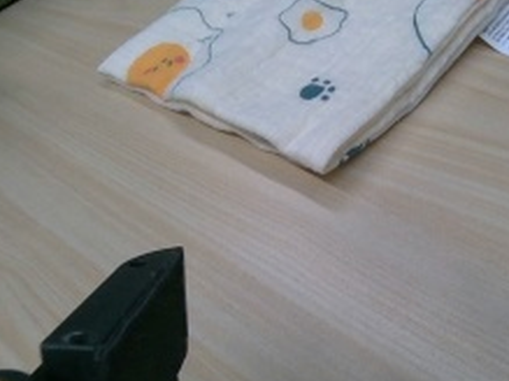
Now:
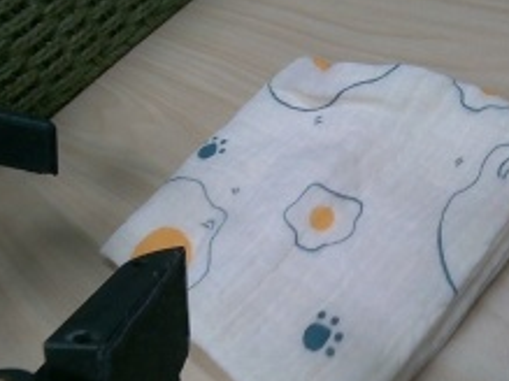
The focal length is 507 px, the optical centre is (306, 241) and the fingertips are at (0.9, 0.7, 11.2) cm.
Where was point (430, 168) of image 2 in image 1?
out of view
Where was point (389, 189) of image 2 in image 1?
[369, 1]
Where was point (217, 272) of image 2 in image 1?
[219, 59]
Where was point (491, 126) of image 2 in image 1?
out of view
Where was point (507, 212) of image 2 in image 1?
out of view
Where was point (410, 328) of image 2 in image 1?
[393, 77]
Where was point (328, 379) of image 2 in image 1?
[325, 114]
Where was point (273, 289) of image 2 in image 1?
[270, 69]
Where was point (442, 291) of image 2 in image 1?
[419, 52]
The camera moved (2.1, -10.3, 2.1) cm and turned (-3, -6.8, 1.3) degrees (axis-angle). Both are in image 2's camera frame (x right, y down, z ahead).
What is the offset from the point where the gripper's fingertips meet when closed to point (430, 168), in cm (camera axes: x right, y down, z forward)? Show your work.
Match in image 1: out of view, so can't triangulate
Depth ≈ 19.9 cm
Right of the camera = (x - centre x) * depth / focal length = (430 - 306) * 19.9 / 507 = 4.9 cm
Down from the camera = (y - centre y) * depth / focal length = (168 - 241) * 19.9 / 507 = -2.9 cm
From the fingertips = (right, down, depth) - fingertips = (4.9, -2.9, 19.9) - (0.9, 0.7, 11.2) = (4.0, -3.6, 8.7) cm
Is that point where the fingertips would close? no
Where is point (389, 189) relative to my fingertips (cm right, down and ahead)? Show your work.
Match in image 1: (369, 1)
Lens distortion: small
Without the rotation = (369, 1) rotated by (3, 6.8, -1.3) degrees = (428, -40)
Disparity in y = -40 - 189 = -229 px
Pixels from centre = -40 - 241 = -281 px
Depth = (focal length * move down - pixels from centre * move ahead) / disparity = (507 * (-10.3) - (-281) * 2.1) / (-229) = (-5222.1 - (-590.1)) / (-229) = -4632 / (-229) = 20.2 cm
Right of the camera = (x - centre x) * depth / focal length = (389 - 306) * 20.2 / 507 = 3.3 cm
Down from the camera = (y - centre y) * depth / focal length = (189 - 241) * 20.2 / 507 = -2.1 cm
From the fingertips = (right, down, depth) - fingertips = (3.3, -2.1, 20.2) - (0.9, 0.7, 11.2) = (2.4, -2.8, 9.0) cm
Is that point where the fingertips would close? no
